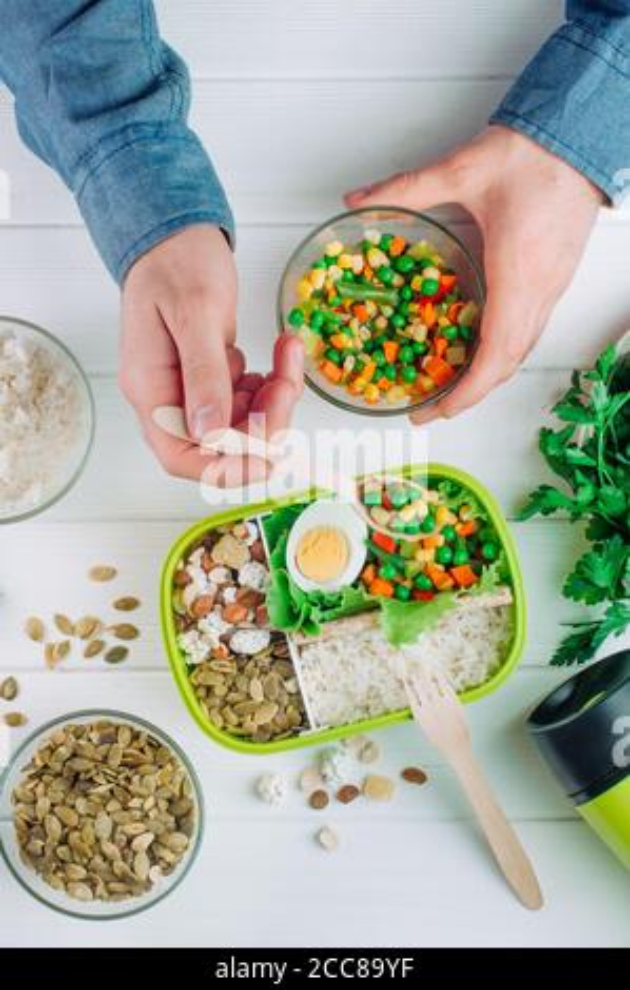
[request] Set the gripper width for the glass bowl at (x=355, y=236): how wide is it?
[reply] 109 millimetres
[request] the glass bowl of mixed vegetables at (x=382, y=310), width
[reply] 111 millimetres
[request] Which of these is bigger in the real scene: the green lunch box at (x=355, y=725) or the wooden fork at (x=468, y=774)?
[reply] the green lunch box
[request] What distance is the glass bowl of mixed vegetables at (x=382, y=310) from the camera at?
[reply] 981 millimetres
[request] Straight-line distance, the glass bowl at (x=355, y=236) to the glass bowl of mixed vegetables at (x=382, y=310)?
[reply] 44 millimetres
